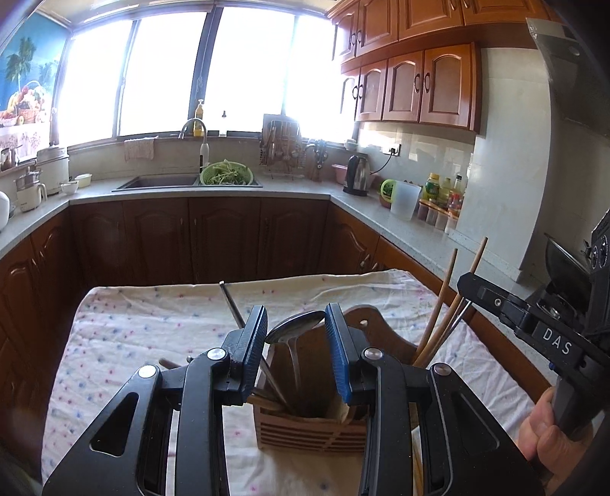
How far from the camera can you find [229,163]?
1.29 meters

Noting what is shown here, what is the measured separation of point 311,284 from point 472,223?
0.72 metres

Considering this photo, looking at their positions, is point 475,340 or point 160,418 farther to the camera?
point 475,340

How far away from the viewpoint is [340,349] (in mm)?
83

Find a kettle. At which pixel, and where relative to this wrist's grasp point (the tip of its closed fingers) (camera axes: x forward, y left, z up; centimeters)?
[356,175], offset (111.9, -35.4, 45.6)

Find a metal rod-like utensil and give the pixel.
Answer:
(232, 305)

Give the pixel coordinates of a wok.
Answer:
[561, 267]

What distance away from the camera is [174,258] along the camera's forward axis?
3.639 feet

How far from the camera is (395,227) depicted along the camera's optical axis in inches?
32.49

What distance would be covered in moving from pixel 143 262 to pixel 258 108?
1324 mm

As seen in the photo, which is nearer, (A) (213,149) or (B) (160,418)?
(B) (160,418)

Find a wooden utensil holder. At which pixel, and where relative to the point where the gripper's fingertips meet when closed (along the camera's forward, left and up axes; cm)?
(310, 432), offset (2.4, -1.5, -11.8)

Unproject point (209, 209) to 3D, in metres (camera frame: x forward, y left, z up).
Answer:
(1.059, 0.397, 0.195)

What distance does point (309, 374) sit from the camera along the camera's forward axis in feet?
0.64

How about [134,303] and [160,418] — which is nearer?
[160,418]

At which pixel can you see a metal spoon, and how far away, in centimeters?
(296, 329), 11.2 centimeters

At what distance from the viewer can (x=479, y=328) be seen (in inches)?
16.83

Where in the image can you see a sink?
(160,181)

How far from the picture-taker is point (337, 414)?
161 mm

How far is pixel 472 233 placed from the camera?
2.380 feet

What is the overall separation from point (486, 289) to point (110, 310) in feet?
1.74

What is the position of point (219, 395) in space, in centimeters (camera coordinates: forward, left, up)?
(6.6, 2.5, -4.9)

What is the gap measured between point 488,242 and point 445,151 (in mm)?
641
